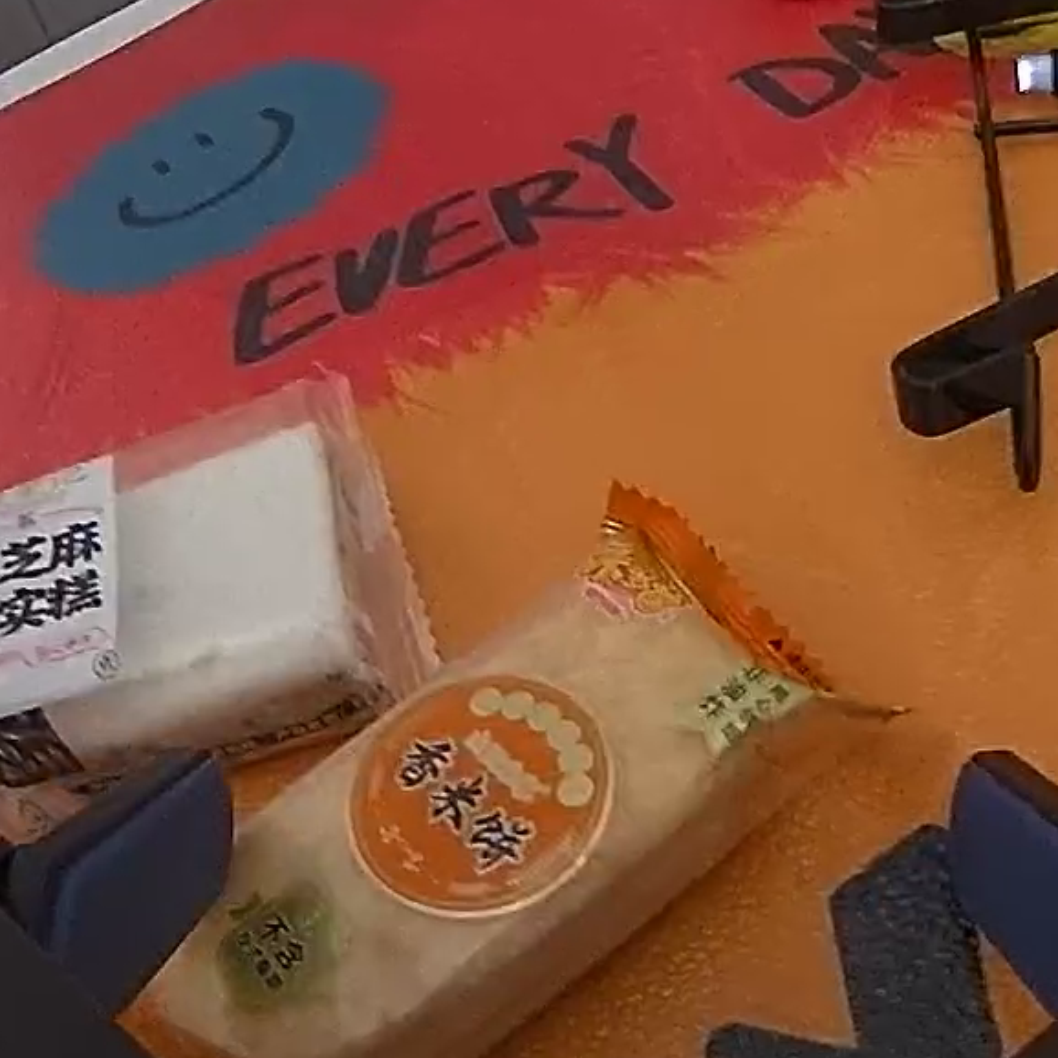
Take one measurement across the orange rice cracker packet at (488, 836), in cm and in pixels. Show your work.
Actual size ≈ 3.9 cm
Endpoints: (380, 717), (599, 959)
Size in pixels = √((599 − 380)² + (959 − 717)²) = 326 px
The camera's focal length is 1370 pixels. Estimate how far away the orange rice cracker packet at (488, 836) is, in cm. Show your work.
Depth = focal length × actual size ÷ size in pixels = 1370 × 3.9 ÷ 326 = 16.4 cm
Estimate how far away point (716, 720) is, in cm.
15.6
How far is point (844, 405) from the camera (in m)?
0.22
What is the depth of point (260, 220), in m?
0.30
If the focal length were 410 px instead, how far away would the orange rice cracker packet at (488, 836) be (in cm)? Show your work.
Depth = focal length × actual size ÷ size in pixels = 410 × 3.9 ÷ 326 = 4.9 cm
